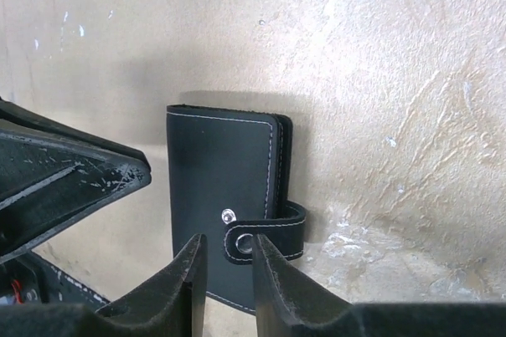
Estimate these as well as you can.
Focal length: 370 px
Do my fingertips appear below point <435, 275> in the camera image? No.
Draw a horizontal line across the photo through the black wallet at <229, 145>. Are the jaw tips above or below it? Below.
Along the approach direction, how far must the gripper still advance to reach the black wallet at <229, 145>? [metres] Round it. 0.05 metres.
